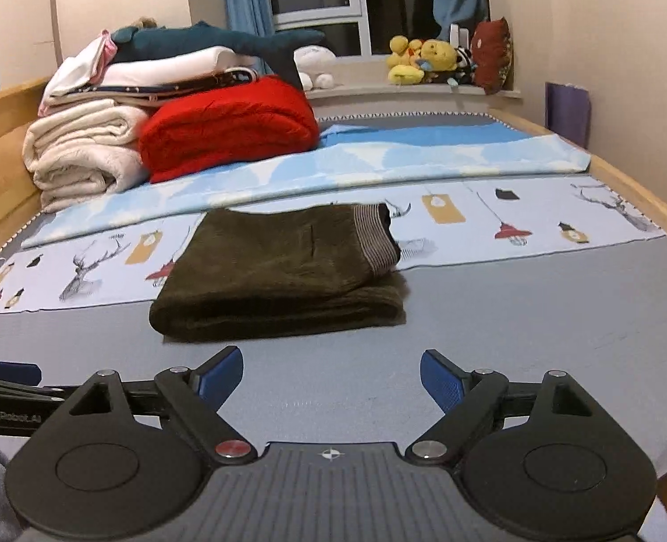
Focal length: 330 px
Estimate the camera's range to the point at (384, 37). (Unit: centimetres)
190.5 cm.

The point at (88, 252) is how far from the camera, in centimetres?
66.4 cm.

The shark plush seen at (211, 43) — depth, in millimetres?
924 mm.

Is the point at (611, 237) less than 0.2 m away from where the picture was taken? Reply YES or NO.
NO.

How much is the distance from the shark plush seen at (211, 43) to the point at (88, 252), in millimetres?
822 mm.

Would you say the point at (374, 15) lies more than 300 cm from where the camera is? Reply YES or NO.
NO.

